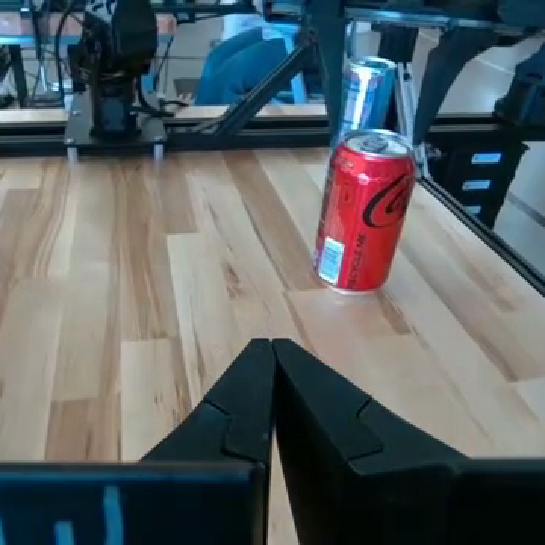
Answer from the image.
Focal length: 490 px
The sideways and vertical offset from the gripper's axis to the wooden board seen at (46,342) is 143 millimeters to the left and 110 millimeters down.
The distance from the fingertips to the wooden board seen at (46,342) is 283 millimeters.
